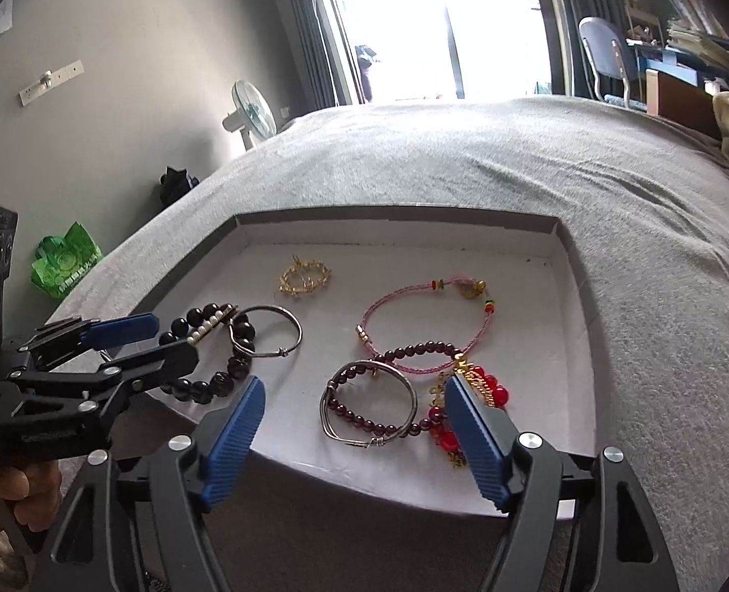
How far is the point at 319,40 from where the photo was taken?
5.551 feet

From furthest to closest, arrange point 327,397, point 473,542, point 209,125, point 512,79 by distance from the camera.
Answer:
1. point 512,79
2. point 209,125
3. point 327,397
4. point 473,542

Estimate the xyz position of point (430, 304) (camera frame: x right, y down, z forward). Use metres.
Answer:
(0.041, 0.005, 0.192)

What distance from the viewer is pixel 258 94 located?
4.604 ft

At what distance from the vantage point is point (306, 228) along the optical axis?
26.3 cm

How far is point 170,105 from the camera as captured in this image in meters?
1.16

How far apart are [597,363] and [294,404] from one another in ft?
0.50

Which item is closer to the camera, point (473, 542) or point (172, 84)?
point (473, 542)

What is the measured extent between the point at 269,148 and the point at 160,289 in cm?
55.7

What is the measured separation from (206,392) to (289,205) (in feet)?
0.85

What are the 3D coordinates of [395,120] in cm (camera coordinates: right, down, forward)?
(7.3, -40.2, 62.3)

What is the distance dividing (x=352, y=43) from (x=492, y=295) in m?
2.85

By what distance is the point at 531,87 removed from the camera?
1716 millimetres

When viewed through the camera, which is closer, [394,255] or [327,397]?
[327,397]

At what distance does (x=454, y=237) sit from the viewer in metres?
0.22

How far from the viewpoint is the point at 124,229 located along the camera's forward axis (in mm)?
1114

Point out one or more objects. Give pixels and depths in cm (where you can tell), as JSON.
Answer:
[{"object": "white tray", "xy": [574, 326], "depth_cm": 14.1}, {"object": "bed", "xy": [456, 150], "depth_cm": 40.4}, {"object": "dark red bead bracelet", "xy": [406, 356]}, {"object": "black bead bracelet", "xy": [232, 373]}, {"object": "silver bangle", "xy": [370, 409]}]

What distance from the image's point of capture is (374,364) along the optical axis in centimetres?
15.8
